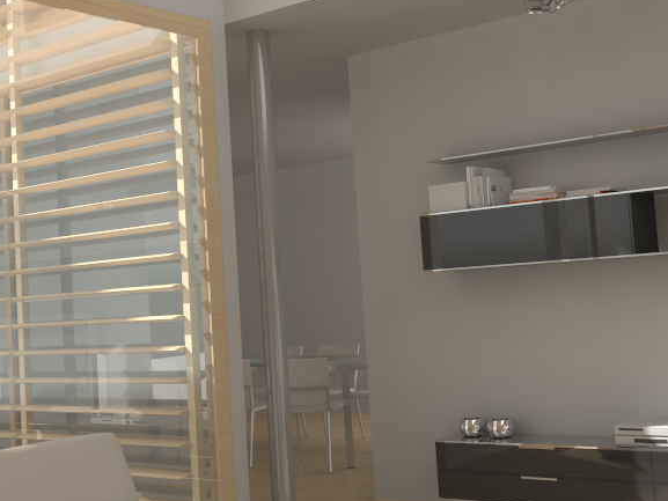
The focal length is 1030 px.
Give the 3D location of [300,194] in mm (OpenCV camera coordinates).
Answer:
(-372, -623, 11461)

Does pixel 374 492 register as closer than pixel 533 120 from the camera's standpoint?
No

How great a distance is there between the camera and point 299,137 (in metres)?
9.34

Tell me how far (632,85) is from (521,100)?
0.63 m

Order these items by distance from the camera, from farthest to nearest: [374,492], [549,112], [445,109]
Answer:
[374,492], [445,109], [549,112]

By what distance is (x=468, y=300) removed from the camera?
18.7ft

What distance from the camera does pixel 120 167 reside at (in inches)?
186

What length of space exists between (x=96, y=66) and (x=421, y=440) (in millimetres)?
2770

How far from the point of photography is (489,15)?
5.44m

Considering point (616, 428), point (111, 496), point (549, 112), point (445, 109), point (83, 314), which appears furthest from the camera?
point (445, 109)

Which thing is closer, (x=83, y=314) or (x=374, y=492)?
(x=83, y=314)

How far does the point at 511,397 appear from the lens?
5.53m

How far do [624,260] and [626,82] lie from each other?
35.3 inches

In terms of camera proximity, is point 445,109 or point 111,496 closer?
point 111,496

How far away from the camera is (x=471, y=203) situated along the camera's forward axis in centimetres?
538

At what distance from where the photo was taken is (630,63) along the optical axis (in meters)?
5.07

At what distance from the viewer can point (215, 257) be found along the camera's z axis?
203 inches

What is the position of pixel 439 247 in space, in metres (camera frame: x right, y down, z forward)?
(0.56, -0.02, 5.45)

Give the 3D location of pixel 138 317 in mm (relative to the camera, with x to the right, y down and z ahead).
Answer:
(-893, 305, 4751)

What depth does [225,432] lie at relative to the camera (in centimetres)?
513

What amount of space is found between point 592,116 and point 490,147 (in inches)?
24.3

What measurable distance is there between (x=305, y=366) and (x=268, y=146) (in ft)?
8.05

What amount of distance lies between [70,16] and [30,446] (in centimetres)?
205
